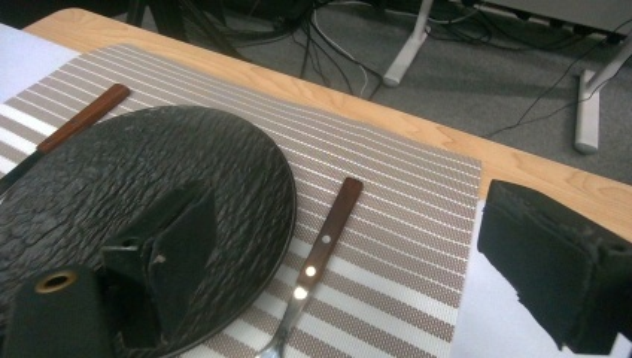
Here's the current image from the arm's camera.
Input: What's the distance from my viewpoint to the mat at pixel (403,246)?
(1) 9.5 inches
(2) 15.4 inches
Output: (1) 9.5 inches
Input: Depth estimate for the fork at pixel (316,264), please.
(1) 2.3 inches
(2) 1.2 inches
(3) 8.9 inches
(4) 4.5 inches
Output: (3) 8.9 inches
Input: quick q: the plate at pixel (140,185) farther from cam than the spot at (424,69)?
(1) No
(2) Yes
Output: (1) No
Input: Seen from the camera, which is farther off, the spot at (522,118) or the spot at (395,249)?
(1) the spot at (522,118)
(2) the spot at (395,249)
Output: (1) the spot at (522,118)
Input: What's the distance to the spot at (444,279) from the camera position?
(1) 4.6 inches
(2) 9.0 inches
(3) 1.2 inches
(4) 2.4 inches
Output: (2) 9.0 inches
Input: Depth ordering question: the spot at (242,38) in front of the spot at (374,187) relative to the camera?
(1) No
(2) Yes
Output: (1) No
Input: Based on this photo, what's the distance between the fork at pixel (316,264) and the plate at pixel (140,185)?
(1) 10.5 inches
(2) 3.4 inches
(3) 6.0 inches
Output: (3) 6.0 inches
Input: What is the distance between the camera and the spot at (240,175)?
(1) 6.5 inches
(2) 10.2 inches
Output: (2) 10.2 inches
